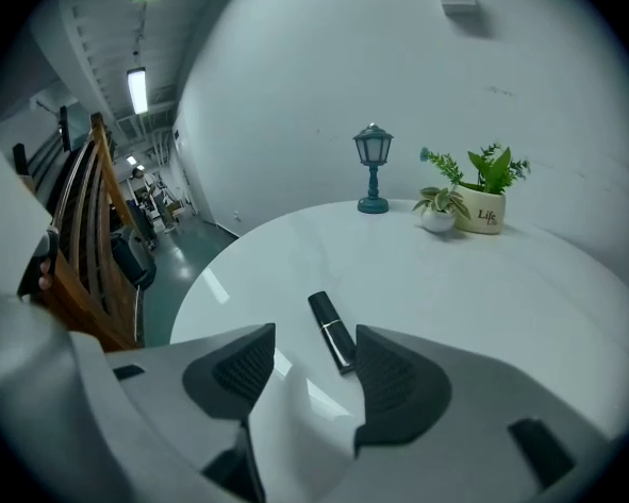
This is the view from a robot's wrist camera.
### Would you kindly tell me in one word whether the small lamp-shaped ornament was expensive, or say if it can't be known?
Unknown

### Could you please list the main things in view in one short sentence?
A white table holds a black tube, a teal lantern-style lamp and two potted plants, with gripper jaws in front and a corridor to the left.

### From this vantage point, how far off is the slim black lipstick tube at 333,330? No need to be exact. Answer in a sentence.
By my estimate, the slim black lipstick tube at 333,330 is 12 cm from the camera.

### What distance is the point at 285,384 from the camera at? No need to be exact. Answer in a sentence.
By my estimate, the point at 285,384 is 11 cm from the camera.

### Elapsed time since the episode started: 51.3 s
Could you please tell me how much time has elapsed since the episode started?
51.3 s

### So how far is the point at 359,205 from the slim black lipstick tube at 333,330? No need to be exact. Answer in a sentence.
The 3D distance between the point at 359,205 and the slim black lipstick tube at 333,330 comes to 32 cm.

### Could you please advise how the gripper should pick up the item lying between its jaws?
Gently, across its narrow sides.

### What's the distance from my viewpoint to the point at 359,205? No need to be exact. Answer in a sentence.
The point at 359,205 appears at a camera distance of 37 cm.

